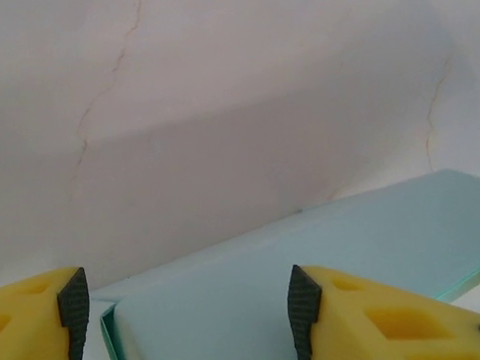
Input: Is it a move to the right to line the TCP up with the faint hairline scratch located at column 449, row 60? Write 1 for yes and 0 for no.
Output: 1
Input: What's the forward offset of the faint hairline scratch located at column 449, row 60 from the fingertips along the tool axis (centimeters)? Tell me briefly.
Output: 30.5 centimeters in the pointing direction.
